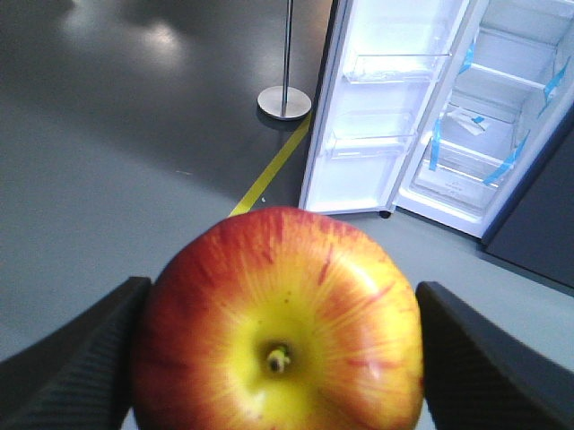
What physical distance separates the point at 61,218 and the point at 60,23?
1.566 meters

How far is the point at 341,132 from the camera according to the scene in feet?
4.517

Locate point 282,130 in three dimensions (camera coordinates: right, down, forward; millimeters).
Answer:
(-9, -335, 2093)

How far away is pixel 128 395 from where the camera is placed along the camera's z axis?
102mm

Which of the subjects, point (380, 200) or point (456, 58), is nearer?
point (456, 58)

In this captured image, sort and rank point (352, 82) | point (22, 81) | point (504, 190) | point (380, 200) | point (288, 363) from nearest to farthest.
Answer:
point (288, 363)
point (352, 82)
point (504, 190)
point (380, 200)
point (22, 81)

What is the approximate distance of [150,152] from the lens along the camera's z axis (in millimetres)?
1906

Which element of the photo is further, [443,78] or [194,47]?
[194,47]

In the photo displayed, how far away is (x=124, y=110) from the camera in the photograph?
2.093m

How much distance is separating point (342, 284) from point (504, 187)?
5.317 ft

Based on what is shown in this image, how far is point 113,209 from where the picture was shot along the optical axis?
166.9 cm

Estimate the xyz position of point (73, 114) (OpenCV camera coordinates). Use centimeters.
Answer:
(-96.5, -39.9, 204.6)

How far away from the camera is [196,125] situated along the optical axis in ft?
6.776

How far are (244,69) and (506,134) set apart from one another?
1.390 meters

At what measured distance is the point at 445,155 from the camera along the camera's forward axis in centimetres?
160.8

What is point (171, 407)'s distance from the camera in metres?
0.091

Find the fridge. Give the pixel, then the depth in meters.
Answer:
(493, 117), 1.760 meters

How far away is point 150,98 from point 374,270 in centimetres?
224.5
